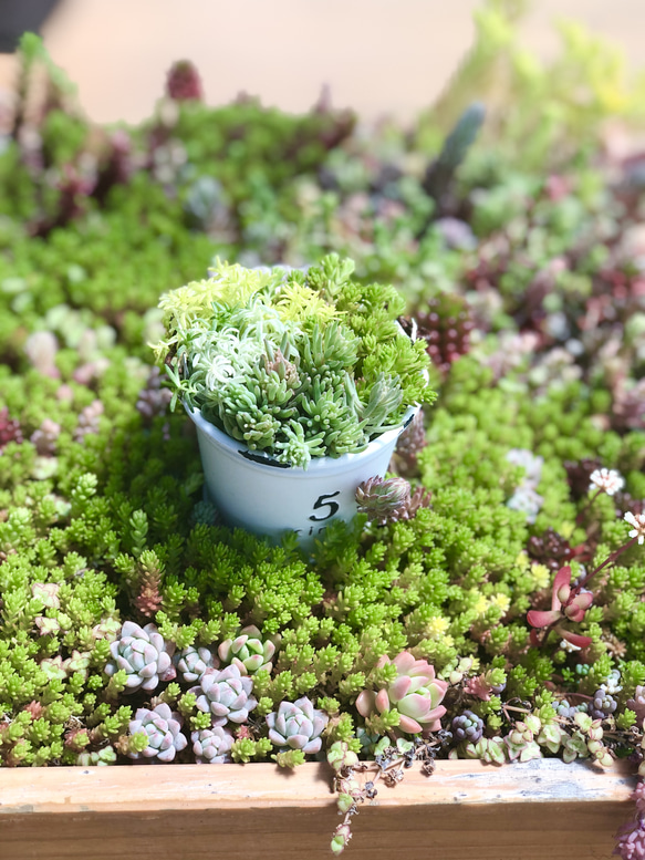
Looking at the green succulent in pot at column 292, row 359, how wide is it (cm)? 10.1 cm
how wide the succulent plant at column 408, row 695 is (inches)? 1.1 in
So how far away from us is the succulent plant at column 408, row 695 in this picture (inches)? 16.1 in
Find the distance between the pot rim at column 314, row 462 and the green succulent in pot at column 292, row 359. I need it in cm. 4.1 cm
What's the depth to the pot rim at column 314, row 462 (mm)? 401 mm
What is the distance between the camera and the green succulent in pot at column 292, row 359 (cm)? 41.3 cm
